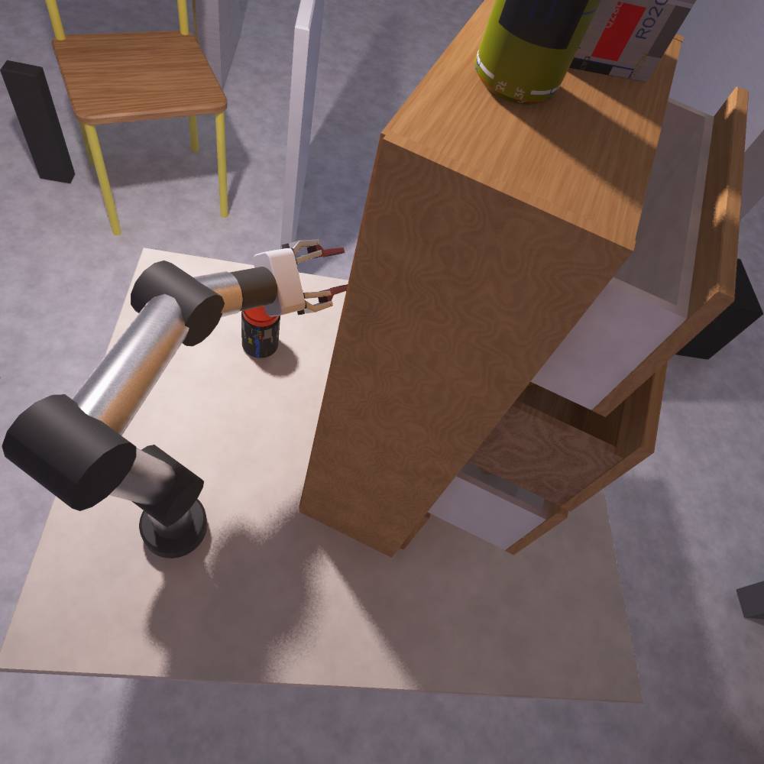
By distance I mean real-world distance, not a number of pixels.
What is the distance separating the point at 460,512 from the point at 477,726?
3.235ft

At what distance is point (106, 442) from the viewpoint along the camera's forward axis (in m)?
0.48

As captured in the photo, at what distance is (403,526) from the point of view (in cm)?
78.3

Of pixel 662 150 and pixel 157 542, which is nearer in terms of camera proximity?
pixel 662 150

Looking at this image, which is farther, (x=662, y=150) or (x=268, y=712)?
(x=268, y=712)

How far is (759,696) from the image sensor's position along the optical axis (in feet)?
5.22

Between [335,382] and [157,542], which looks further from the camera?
[157,542]

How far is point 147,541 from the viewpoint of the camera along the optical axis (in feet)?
2.65

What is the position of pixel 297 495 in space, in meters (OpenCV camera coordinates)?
(-0.136, 0.183, 0.921)

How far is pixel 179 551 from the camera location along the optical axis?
2.662 ft

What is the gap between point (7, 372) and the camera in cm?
165.5

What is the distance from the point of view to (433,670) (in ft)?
2.70

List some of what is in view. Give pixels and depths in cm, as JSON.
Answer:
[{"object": "jar", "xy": [259, 332], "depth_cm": 97.1}]

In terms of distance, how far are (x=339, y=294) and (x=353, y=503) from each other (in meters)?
0.51

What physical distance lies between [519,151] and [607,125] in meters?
0.09

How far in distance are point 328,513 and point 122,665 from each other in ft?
1.09

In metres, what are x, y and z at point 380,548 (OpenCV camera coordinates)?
(-0.002, 0.260, 0.887)

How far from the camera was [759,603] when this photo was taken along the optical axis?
5.424 feet
